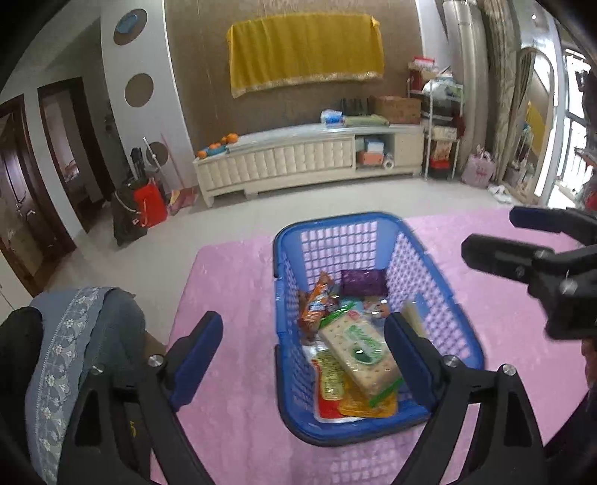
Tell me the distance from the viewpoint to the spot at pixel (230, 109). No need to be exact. Around 147 cm.
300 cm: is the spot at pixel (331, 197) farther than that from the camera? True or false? False.
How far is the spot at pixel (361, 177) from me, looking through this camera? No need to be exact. Around 160 cm.
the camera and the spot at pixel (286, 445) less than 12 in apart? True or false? True.
